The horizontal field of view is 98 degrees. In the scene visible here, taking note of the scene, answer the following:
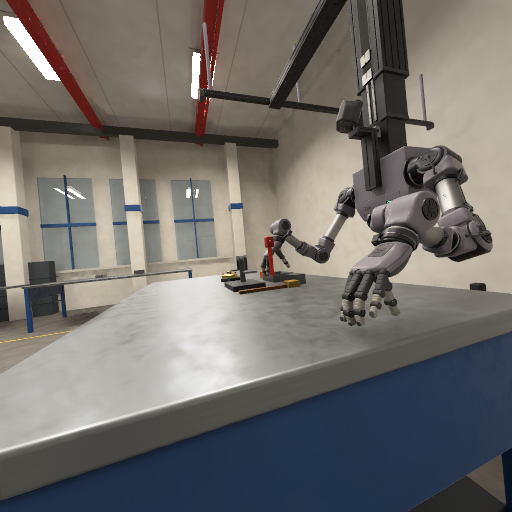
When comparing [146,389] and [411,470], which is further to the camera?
[411,470]

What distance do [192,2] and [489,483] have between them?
6.022 meters

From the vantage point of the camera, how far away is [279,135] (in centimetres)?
748.4

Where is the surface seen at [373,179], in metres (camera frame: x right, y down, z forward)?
(0.513, -0.334, 0.955)

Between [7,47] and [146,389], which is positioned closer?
[146,389]

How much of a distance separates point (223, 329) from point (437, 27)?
4700 mm

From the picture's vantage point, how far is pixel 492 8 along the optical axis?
239.9 centimetres

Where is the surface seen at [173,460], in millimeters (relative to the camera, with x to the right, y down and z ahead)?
(-94, 232, 249)

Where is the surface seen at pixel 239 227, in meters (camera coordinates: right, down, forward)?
(-0.535, -0.924, 7.093)

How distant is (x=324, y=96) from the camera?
16.836 feet

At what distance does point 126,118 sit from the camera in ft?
20.126

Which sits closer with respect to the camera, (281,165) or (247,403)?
(247,403)

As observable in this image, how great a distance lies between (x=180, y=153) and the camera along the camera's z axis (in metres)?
7.155

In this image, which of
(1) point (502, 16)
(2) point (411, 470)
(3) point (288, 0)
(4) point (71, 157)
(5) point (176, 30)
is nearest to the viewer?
(2) point (411, 470)

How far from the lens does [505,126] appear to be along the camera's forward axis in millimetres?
2385

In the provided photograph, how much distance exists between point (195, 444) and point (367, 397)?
254 mm

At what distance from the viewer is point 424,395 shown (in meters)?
0.371

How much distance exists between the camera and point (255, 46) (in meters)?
4.383

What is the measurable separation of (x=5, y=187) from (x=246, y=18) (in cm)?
660.1

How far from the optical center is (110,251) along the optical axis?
6462mm

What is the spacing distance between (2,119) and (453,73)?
911.1 cm

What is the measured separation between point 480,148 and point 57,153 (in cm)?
910.2

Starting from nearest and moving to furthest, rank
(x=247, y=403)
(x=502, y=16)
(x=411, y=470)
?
(x=247, y=403) → (x=411, y=470) → (x=502, y=16)
